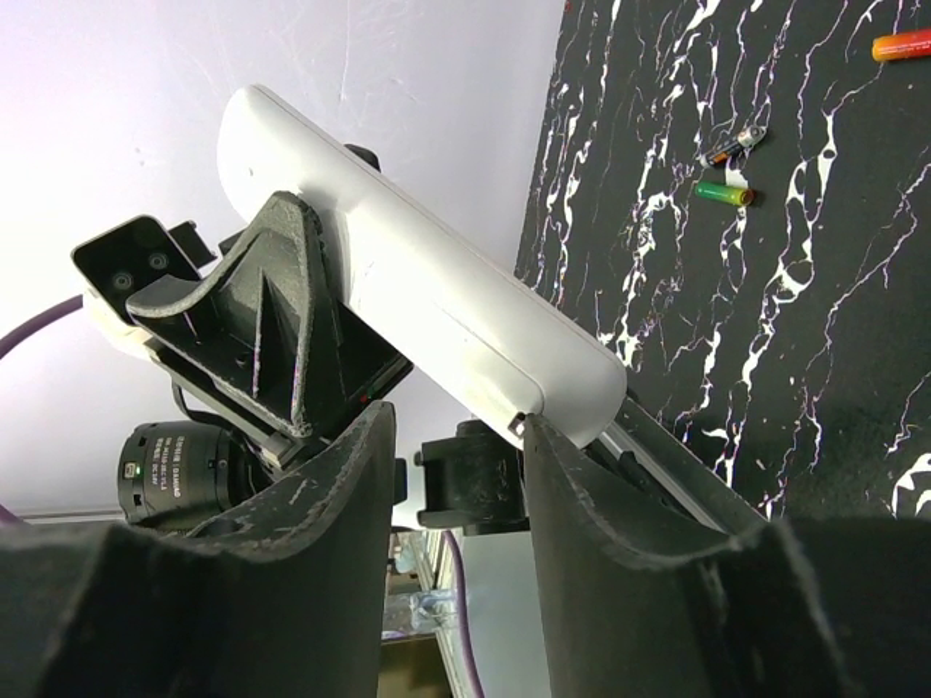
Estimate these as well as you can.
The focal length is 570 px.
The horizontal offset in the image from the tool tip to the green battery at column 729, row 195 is 0.164 metres to the right.
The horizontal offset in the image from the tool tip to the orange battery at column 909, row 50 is 0.199 metres to the right.
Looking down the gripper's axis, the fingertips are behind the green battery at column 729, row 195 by 0.221 metres.
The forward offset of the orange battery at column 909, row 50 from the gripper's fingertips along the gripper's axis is 0.185 metres.
